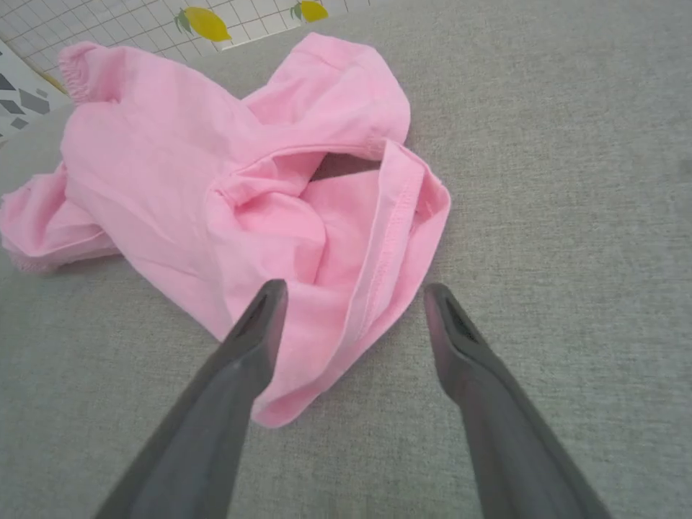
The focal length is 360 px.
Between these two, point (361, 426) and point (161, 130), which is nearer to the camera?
point (361, 426)

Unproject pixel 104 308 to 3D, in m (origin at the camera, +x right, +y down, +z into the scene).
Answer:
(-0.149, 0.030, 0.216)

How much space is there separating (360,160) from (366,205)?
0.039 m

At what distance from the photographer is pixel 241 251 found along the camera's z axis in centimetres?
13.7

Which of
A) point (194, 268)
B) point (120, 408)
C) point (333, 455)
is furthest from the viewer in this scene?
point (120, 408)

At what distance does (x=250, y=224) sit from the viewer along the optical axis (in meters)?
0.156

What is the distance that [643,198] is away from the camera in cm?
14.2

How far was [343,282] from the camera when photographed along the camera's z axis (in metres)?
0.154

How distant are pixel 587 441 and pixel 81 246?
10.61 inches

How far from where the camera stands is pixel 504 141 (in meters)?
0.177

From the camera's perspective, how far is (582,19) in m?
0.207

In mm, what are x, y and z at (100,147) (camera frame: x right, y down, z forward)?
(-142, -65, 202)

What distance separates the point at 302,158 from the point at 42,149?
388mm

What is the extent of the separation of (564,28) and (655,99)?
7.9 cm

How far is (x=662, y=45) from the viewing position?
0.178 meters

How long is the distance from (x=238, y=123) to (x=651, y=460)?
0.699 feet

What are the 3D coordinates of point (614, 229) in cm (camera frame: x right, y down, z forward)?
(10.6, -1.2, 14.0)

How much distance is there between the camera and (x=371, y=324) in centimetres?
13.9

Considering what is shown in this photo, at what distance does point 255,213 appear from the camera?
0.161m

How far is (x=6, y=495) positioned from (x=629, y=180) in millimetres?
349

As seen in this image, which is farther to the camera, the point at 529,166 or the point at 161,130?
the point at 161,130

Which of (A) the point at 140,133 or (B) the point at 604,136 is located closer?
(B) the point at 604,136

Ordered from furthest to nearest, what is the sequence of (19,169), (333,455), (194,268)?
(19,169) → (194,268) → (333,455)
